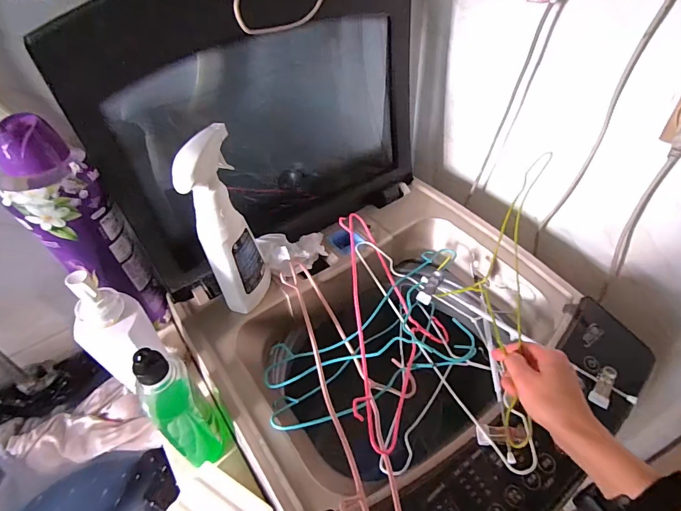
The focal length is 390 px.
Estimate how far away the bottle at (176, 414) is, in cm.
43.8
